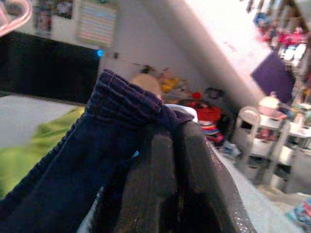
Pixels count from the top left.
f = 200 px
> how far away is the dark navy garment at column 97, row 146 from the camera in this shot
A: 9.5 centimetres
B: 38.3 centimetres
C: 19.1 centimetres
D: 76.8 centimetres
A
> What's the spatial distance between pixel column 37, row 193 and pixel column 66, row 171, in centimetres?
1.5 centimetres
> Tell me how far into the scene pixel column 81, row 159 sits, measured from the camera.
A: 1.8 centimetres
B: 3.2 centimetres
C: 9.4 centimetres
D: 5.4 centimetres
C
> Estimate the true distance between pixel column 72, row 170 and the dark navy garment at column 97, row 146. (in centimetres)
1.6 centimetres
